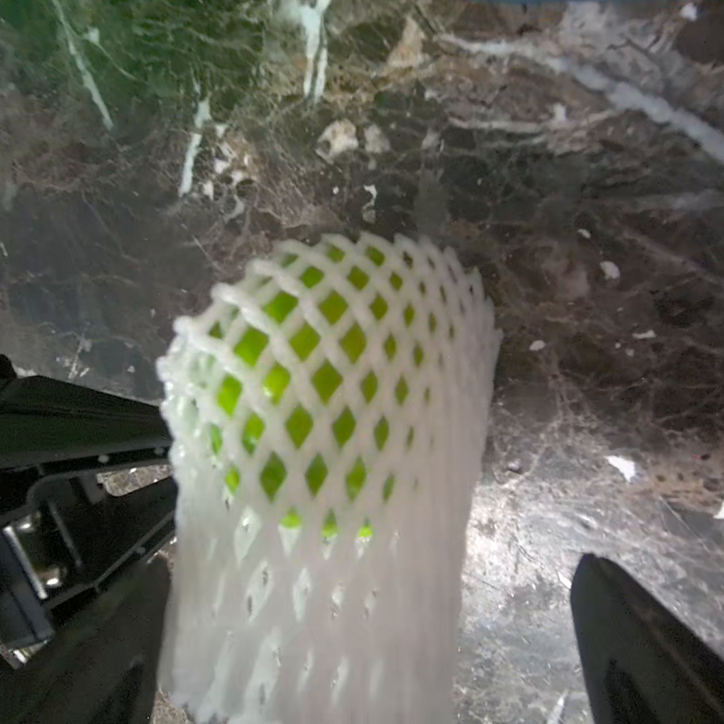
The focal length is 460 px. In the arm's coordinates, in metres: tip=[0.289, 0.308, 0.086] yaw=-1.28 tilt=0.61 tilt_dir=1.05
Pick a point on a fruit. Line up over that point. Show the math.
Fruit: at (303, 394)
Spot straight below the gripper: (456, 477)
Error right in the picture ≈ -0.013 m
Error up in the picture ≈ 0.037 m
Picture right, in the arm's axes = (cos(yaw), sin(yaw)) = (cos(-1.28), sin(-1.28)) = (0.287, -0.958)
Picture up, in the arm's axes = (-sin(yaw), cos(yaw)) = (0.958, 0.287)
Move = error right × picture right + error up × picture up = -0.013 × (0.287, -0.958) + 0.037 × (0.958, 0.287) = (0.032, 0.023) m
Target = tip + move = (0.289, 0.308) + (0.032, 0.023) = (0.321, 0.331) m
Distance to move = √(0.032² + 0.023²) = 0.039 m
Already lined up (within 0.02 m)? 0.039 ≥ 0.02, so no
